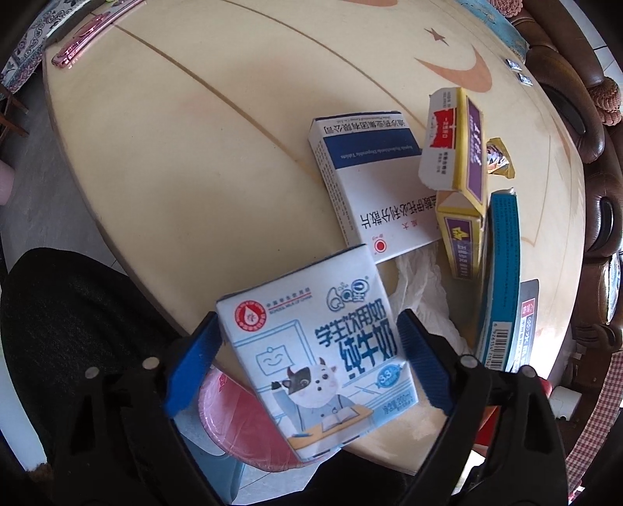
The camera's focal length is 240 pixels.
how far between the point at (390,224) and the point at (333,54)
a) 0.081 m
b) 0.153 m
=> b)
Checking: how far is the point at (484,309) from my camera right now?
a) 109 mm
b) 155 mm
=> a)
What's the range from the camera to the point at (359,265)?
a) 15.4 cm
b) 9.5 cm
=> b)
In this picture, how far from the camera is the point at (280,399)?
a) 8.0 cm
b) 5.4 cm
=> a)
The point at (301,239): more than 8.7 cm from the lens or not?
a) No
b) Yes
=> b)
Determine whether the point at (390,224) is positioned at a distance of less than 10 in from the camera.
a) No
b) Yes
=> b)
